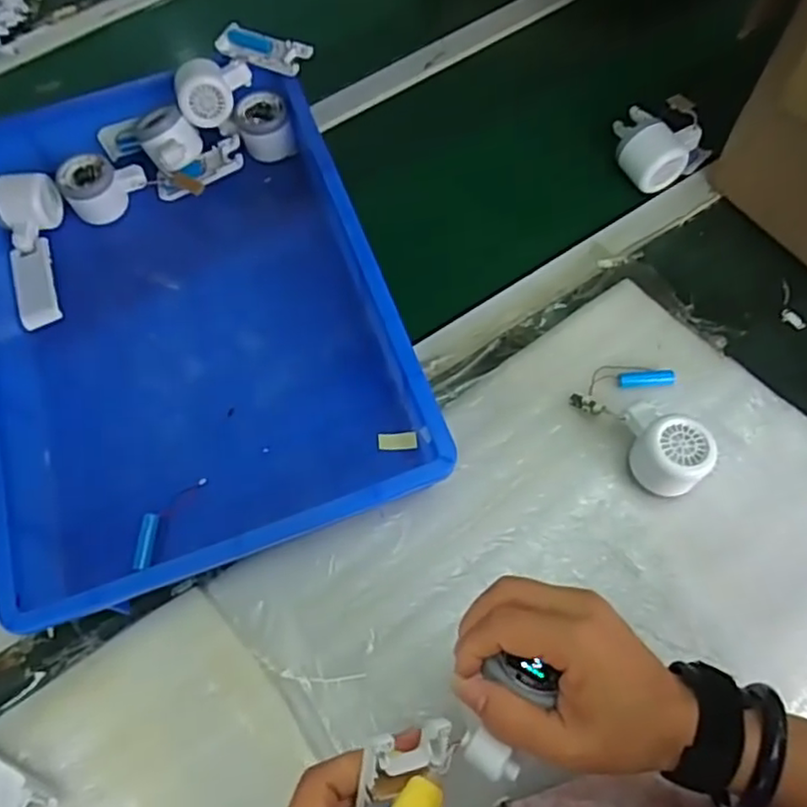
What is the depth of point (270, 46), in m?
0.722
